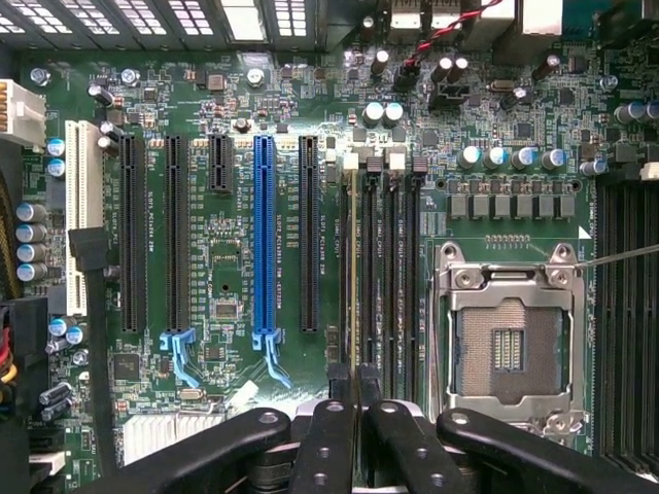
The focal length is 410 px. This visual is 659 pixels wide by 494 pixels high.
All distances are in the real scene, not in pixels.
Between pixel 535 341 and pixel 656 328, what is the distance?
0.061 m

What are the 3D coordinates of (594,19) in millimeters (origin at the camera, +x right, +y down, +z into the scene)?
(125, -109, 188)

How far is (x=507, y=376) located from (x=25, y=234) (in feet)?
0.764

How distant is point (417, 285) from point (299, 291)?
0.056 m

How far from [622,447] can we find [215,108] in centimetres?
25.3

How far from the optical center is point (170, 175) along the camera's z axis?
18.3 cm

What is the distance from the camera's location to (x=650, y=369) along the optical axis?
0.640ft

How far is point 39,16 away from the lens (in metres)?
0.163

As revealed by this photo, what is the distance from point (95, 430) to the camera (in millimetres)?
185

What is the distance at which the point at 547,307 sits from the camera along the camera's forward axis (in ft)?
0.629

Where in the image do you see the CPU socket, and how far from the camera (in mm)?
(512, 345), 193 mm

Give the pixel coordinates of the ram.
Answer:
(352, 268)

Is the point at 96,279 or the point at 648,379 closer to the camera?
the point at 96,279

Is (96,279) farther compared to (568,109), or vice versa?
(568,109)

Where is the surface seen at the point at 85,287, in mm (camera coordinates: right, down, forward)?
(-103, 15, 171)

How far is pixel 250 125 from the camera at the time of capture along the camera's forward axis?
191 millimetres

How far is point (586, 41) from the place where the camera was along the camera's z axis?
19.5 cm

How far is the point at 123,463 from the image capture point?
192 millimetres
